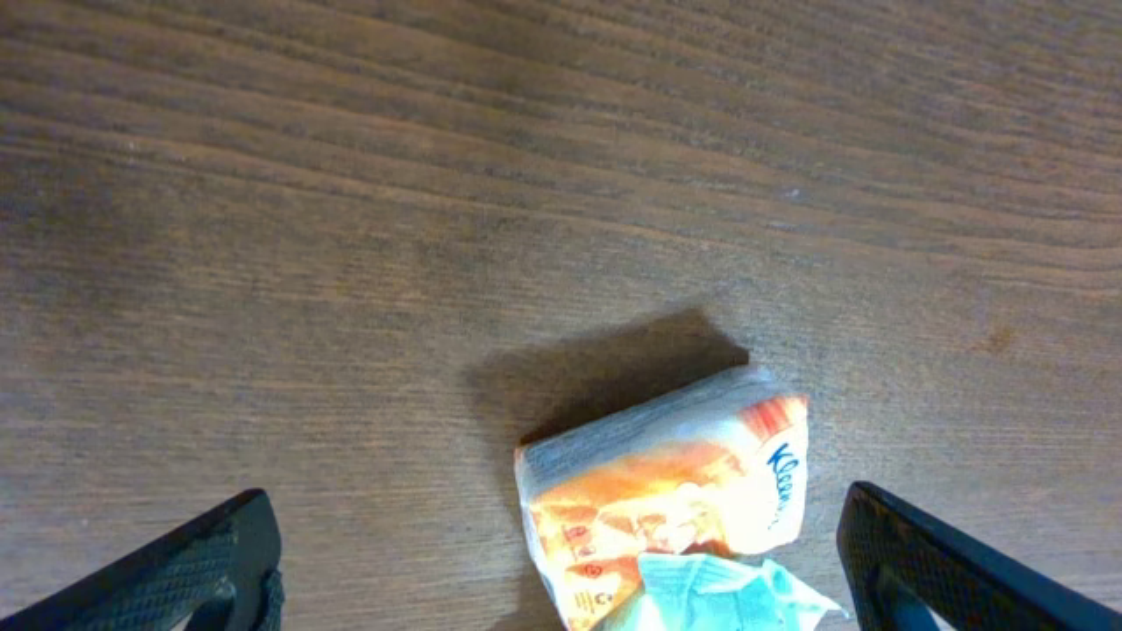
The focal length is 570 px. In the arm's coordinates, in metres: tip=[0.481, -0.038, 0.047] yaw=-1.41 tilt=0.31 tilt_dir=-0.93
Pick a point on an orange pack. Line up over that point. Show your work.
Orange pack: at (675, 479)
Going straight down, the gripper lands at: (498, 383)
Error right in the image ~ 0.038 m
Error up in the image ~ -0.017 m
Image right, in the arm's axes = (cos(yaw), sin(yaw)) = (cos(-1.41), sin(-1.41)) = (0.160, -0.987)
Image up, in the arm's axes = (-sin(yaw), cos(yaw)) = (0.987, 0.160)
Move = error right * image right + error up * image up = 0.038 * (0.160, -0.987) + (-0.017) * (0.987, 0.160) = (-0.011, -0.040) m
Goal = tip + move = (0.481, -0.038) + (-0.011, -0.040) = (0.470, -0.078) m
Length of the move = sqrt((-0.011)**2 + (-0.040)**2) = 0.041 m
Lined up before moving (within 0.02 m)? 0.041 >= 0.02, so no
